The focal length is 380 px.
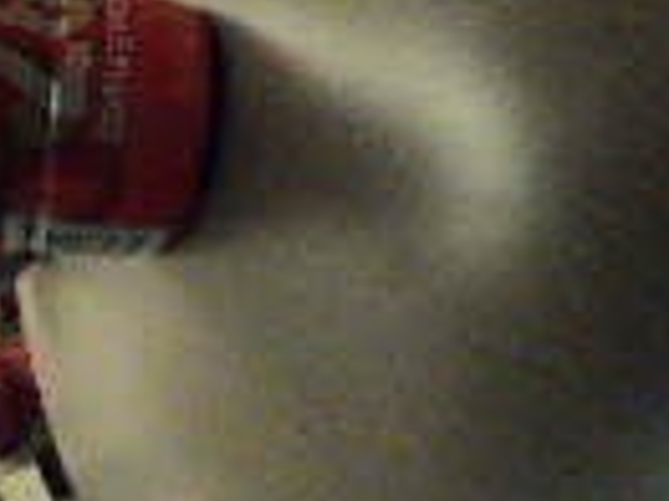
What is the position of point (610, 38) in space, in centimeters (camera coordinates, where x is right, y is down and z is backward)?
(3.2, -2.6, -3.6)

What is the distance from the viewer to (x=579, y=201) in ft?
0.142

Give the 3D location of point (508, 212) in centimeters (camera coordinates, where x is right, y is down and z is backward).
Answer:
(2.3, -0.5, -4.8)

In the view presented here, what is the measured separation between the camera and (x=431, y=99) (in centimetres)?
5.3

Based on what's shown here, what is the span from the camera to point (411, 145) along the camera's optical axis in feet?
0.183

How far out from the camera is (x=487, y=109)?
0.048m

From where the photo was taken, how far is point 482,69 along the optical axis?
47 millimetres

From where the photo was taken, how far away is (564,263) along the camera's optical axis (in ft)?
0.149

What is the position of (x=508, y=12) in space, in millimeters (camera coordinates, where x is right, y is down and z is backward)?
(22, -32, -43)

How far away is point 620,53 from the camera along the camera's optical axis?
0.036m

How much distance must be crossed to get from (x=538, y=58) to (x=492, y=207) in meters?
0.021

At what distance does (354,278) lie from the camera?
0.212 ft

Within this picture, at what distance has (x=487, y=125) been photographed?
49 millimetres
